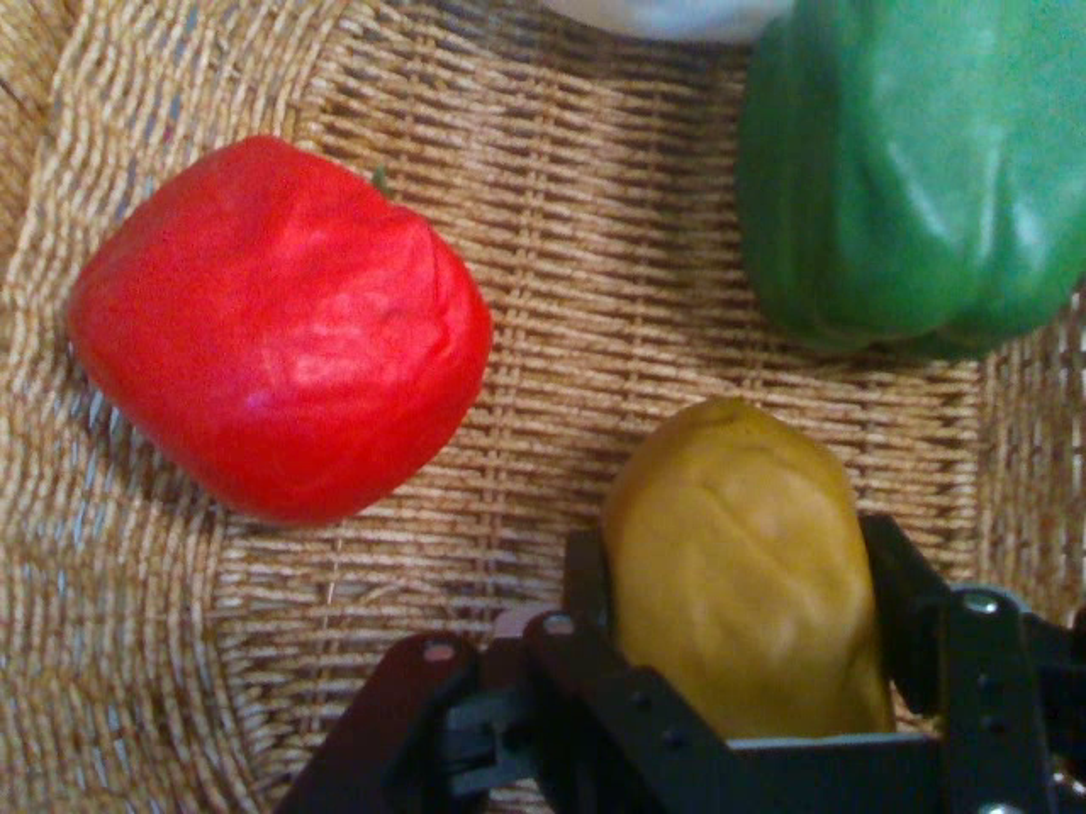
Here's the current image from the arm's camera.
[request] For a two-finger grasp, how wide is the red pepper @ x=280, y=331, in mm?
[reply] 72 mm
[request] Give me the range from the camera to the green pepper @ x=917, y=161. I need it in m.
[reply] 0.20 m
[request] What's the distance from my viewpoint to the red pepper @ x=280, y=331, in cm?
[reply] 18 cm
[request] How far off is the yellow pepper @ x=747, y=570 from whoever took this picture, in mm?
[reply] 158 mm
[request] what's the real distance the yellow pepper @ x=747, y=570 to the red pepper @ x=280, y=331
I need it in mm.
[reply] 90 mm
